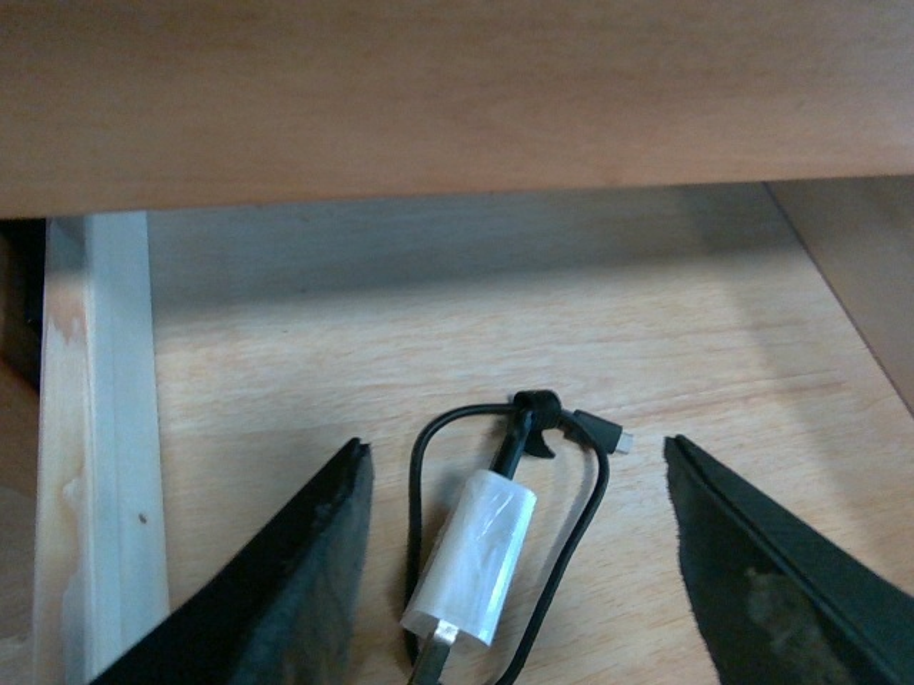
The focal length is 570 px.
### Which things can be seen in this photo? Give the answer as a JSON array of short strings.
["black cable with a small metal-tipped connector", "white or silver cylindrical piece on the cable", "black cable tie", "two dark gripper fingers", "wooden panels"]

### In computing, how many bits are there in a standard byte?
Eight bits

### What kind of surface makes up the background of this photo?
Light-coloured wood

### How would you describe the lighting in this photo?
The lighting is soft and rather dim, with a shadow along the far part of the scene.

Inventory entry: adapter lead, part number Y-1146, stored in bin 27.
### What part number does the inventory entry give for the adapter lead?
The part number given is Y-1146.

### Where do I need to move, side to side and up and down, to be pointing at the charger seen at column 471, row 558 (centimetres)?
0.6 left, then 7.4 down

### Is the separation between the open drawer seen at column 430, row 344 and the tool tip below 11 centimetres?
No

